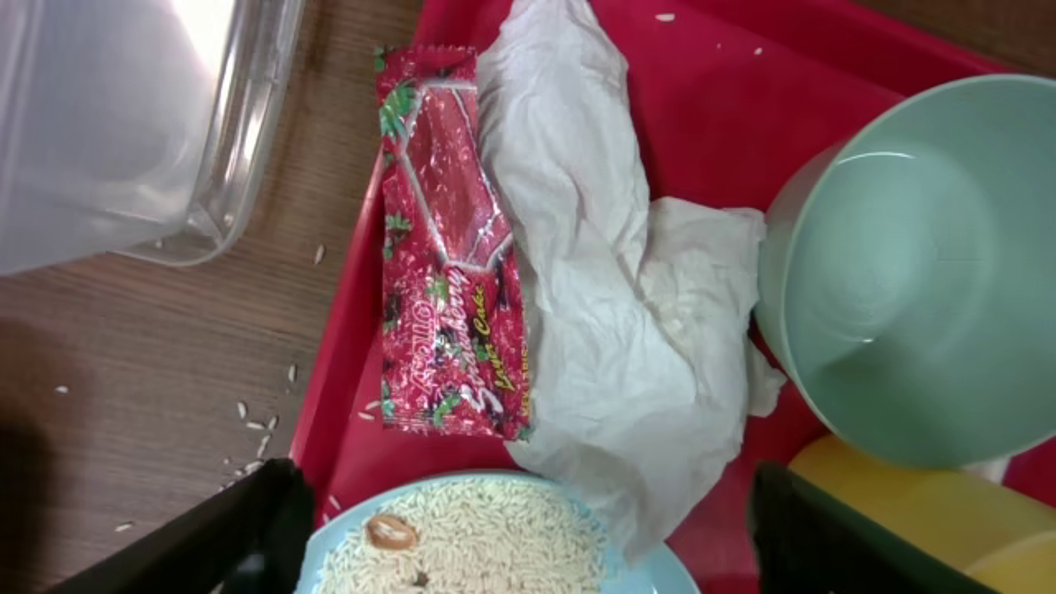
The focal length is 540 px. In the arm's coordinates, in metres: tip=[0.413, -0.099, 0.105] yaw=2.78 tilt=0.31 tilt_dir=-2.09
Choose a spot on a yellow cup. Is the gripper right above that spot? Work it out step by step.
Yellow cup: at (980, 527)
Where the gripper would land: (512, 358)
Error right in the picture ~ 0.125 m
Error up in the picture ~ -0.033 m
Picture right, in the arm's axes = (cos(yaw), sin(yaw)) = (cos(2.78), sin(2.78)) = (-0.935, 0.354)
Picture up, in the arm's axes = (-sin(yaw), cos(yaw)) = (-0.354, -0.935)
Move = error right * picture right + error up * picture up = 0.125 * (-0.935, 0.354) + (-0.033) * (-0.354, -0.935) = (-0.105, 0.075) m
New position = tip + move = (0.413, -0.099) + (-0.105, 0.075) = (0.308, -0.024) m
Length of the move = sqrt((-0.105)**2 + 0.075**2) = 0.129 m
Lined up (within 0.02 m)? 0.129 >= 0.02, so no
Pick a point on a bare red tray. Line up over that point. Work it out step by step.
Bare red tray: at (764, 75)
Where the gripper would land: (512, 358)
Error right in the picture ~ 0.091 m
Error up in the picture ~ 0.100 m
Picture right, in the arm's axes = (cos(yaw), sin(yaw)) = (cos(2.78), sin(2.78)) = (-0.935, 0.354)
Picture up, in the arm's axes = (-sin(yaw), cos(yaw)) = (-0.354, -0.935)
Move = error right * picture right + error up * picture up = 0.091 * (-0.935, 0.354) + 0.100 * (-0.354, -0.935) = (-0.120, -0.061) m
New position = tip + move = (0.413, -0.099) + (-0.120, -0.061) = (0.293, -0.160) m
Length of the move = sqrt((-0.120)**2 + (-0.061)**2) = 0.135 m
Lined up to begin with (within 0.02 m)? 0.135 >= 0.02, so no
